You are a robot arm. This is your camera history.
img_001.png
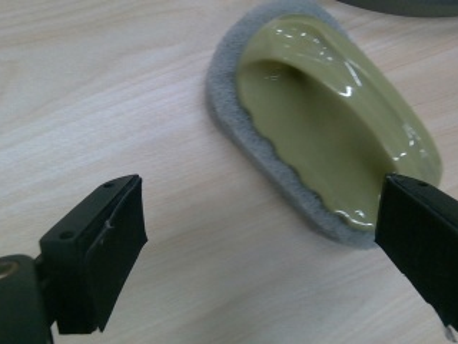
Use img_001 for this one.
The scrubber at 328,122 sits 14.7 cm from the camera.
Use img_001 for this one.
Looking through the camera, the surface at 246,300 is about 17.0 cm away.
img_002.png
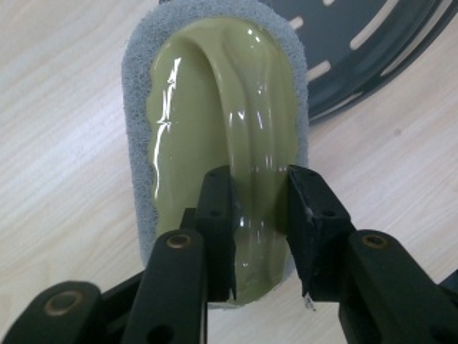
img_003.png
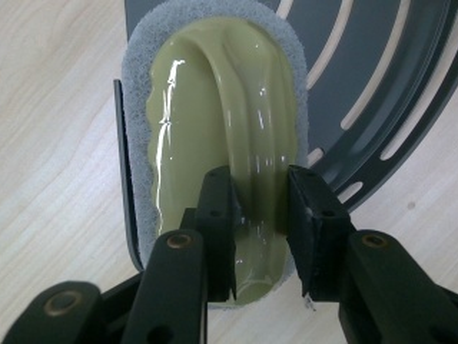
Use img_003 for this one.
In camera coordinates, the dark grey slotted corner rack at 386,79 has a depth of 22.0 cm.
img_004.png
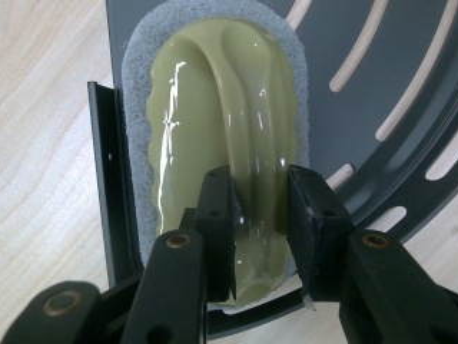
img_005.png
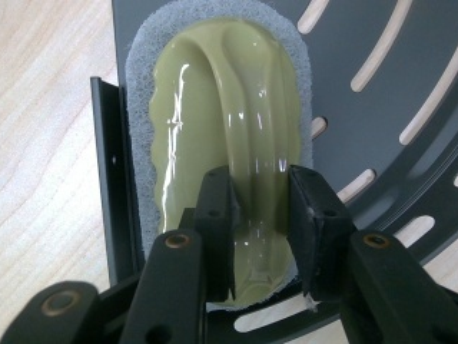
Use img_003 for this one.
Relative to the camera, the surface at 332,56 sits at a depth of 21.5 cm.
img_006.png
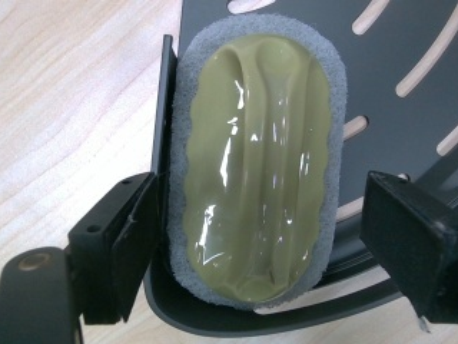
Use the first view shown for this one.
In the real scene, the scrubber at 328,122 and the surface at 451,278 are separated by 9.2 cm, point to point.
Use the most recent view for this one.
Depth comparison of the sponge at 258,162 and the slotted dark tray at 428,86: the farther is the slotted dark tray.
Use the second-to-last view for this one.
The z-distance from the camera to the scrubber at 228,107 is 9.3 cm.
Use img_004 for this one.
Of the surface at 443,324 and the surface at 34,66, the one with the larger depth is the surface at 34,66.
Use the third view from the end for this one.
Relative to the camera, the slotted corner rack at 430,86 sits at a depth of 17.8 cm.
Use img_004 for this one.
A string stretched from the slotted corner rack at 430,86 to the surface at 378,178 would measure 6.0 cm.
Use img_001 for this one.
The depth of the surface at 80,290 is 6.4 cm.
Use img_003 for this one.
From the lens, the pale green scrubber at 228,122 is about 9.4 cm away.
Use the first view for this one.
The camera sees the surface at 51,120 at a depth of 15.0 cm.
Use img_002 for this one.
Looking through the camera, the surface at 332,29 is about 24.4 cm away.
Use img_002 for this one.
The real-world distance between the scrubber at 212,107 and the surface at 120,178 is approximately 16.2 cm.
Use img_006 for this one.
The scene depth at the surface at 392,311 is 18.0 cm.
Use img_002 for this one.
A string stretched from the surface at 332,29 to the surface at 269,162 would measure 19.6 cm.
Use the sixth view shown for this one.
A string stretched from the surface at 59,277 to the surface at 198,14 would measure 13.8 cm.
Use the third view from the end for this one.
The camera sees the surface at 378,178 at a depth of 18.5 cm.
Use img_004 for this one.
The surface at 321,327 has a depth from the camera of 20.1 cm.
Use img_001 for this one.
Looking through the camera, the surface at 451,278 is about 6.8 cm away.
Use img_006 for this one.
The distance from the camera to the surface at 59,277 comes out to 6.0 cm.
